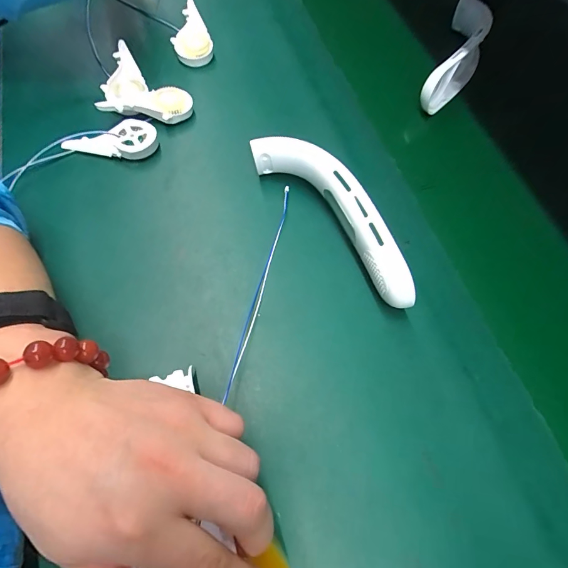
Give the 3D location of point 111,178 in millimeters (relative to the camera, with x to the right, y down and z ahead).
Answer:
(-173, -105, 369)

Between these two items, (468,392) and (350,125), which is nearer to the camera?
(468,392)

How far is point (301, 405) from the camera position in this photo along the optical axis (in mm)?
284

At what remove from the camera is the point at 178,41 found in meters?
0.442

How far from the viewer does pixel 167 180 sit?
0.367 meters

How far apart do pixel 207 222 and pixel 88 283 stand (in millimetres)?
116

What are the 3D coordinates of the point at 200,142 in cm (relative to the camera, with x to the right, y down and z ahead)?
(-9.1, -15.5, 40.2)

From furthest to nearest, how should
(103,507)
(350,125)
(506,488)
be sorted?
(350,125) → (506,488) → (103,507)

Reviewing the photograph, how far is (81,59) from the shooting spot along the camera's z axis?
0.442m

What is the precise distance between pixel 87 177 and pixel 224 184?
13.6cm

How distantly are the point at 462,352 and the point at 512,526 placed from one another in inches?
4.69

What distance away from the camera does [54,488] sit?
0.157m

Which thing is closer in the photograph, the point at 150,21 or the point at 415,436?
the point at 415,436

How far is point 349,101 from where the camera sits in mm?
403

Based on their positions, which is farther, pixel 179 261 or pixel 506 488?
pixel 179 261

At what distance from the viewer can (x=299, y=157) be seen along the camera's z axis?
1.070ft

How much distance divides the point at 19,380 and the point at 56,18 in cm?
51.6

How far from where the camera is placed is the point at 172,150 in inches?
15.20

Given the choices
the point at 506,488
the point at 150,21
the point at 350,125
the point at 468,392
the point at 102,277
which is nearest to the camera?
the point at 506,488

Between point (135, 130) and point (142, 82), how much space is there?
7.3 cm

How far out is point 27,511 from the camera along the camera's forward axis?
0.515 feet

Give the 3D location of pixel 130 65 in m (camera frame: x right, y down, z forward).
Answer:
(-0.172, -0.245, 0.412)

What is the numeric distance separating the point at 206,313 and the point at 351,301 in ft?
0.412
